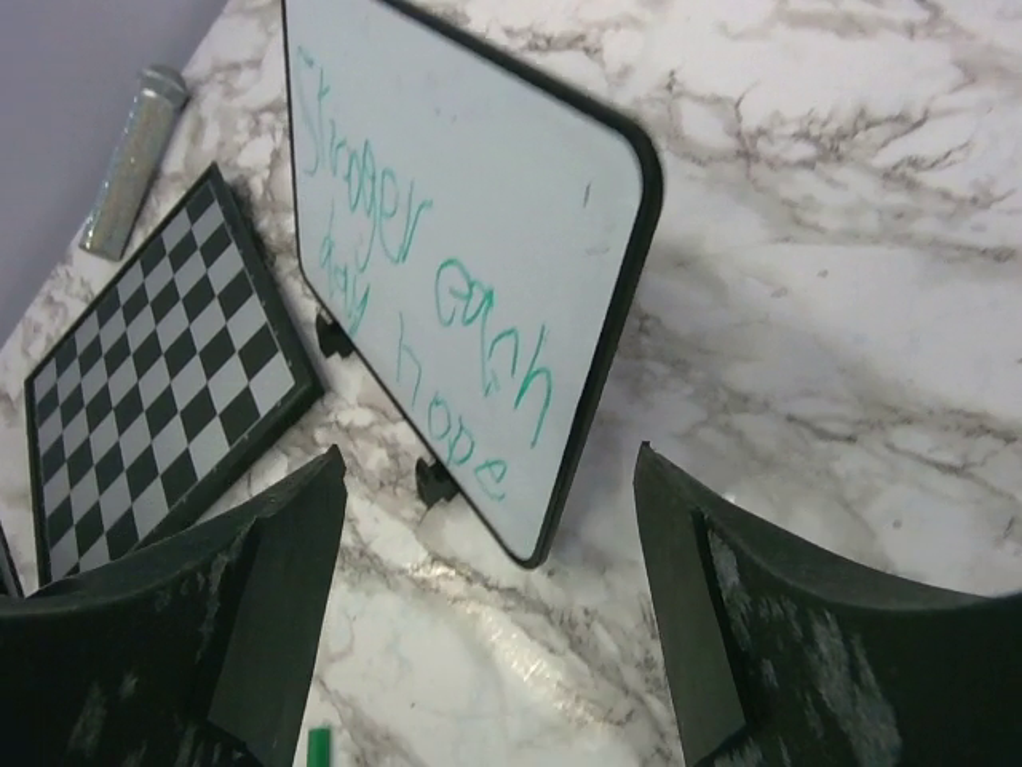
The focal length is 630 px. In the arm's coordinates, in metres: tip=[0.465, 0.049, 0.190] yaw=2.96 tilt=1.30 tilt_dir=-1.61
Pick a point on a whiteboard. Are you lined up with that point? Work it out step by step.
Whiteboard: at (476, 203)
Where the gripper would land if lowered straight down: (676, 556)
Error right in the picture ≈ -0.032 m
Error up in the picture ≈ 0.122 m
Picture right, in the arm's axes = (cos(yaw), sin(yaw)) = (cos(2.96), sin(2.96)) = (-0.984, 0.181)
Picture up, in the arm's axes = (-sin(yaw), cos(yaw)) = (-0.181, -0.984)
Move = error right × picture right + error up × picture up = -0.032 × (-0.984, 0.181) + 0.122 × (-0.181, -0.984) = (0.009, -0.126) m
New position = tip + move = (0.465, 0.049) + (0.009, -0.126) = (0.474, -0.077) m
Distance to move = √(0.009² + (-0.126)²) = 0.126 m
Lined up (within 0.02 m)? 0.126 ≥ 0.02, so no
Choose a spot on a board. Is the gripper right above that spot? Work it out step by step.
Board: at (182, 371)
Where the gripper would land if lowered straight down: (676, 556)
Error right in the picture ≈ -0.379 m
Error up in the picture ≈ 0.171 m
Picture right, in the arm's axes = (cos(yaw), sin(yaw)) = (cos(2.96), sin(2.96)) = (-0.984, 0.181)
Picture up, in the arm's axes = (-sin(yaw), cos(yaw)) = (-0.181, -0.984)
Move = error right × picture right + error up × picture up = -0.379 × (-0.984, 0.181) + 0.171 × (-0.181, -0.984) = (0.342, -0.237) m
New position = tip + move = (0.465, 0.049) + (0.342, -0.237) = (0.807, -0.188) m
Distance to move = √(0.342² + (-0.237)²) = 0.416 m
Lined up (within 0.02 m)? 0.416 ≥ 0.02, so no
